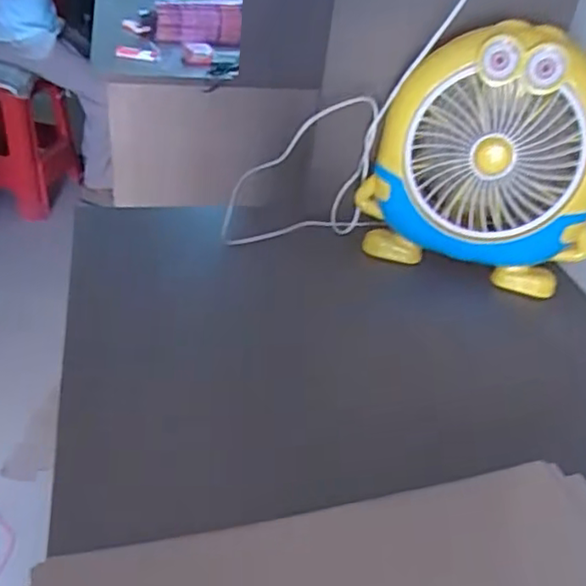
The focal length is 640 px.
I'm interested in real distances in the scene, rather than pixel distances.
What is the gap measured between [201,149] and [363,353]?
88.5 centimetres

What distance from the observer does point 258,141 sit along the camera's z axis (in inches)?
58.76

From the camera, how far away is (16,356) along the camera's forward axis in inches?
64.43

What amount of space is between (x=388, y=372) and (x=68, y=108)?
5.773ft

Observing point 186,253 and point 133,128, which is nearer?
point 186,253

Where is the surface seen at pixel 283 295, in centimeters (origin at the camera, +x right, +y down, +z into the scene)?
(-1.2, 0.4, 83.8)

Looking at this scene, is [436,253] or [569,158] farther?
[436,253]

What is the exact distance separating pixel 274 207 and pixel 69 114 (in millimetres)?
1628

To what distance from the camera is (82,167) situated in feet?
7.74

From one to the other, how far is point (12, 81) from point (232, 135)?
989 mm

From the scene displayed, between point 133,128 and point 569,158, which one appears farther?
point 133,128

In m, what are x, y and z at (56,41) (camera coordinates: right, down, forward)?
(-0.757, -0.800, 2.083)

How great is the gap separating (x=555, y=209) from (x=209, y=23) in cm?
103.4

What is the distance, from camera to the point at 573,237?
73.2 cm

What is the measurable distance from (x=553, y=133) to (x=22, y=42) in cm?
185.8

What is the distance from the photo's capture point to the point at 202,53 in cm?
141.9

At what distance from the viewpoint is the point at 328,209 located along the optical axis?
889 mm

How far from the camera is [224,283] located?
0.81 metres

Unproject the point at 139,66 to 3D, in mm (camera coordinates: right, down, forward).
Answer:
(-323, -474, 1371)

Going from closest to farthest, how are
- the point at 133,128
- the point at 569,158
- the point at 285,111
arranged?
the point at 569,158 < the point at 285,111 < the point at 133,128

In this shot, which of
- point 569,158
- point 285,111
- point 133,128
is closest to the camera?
point 569,158

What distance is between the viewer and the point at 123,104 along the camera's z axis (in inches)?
55.57

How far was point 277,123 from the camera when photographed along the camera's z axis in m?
1.41
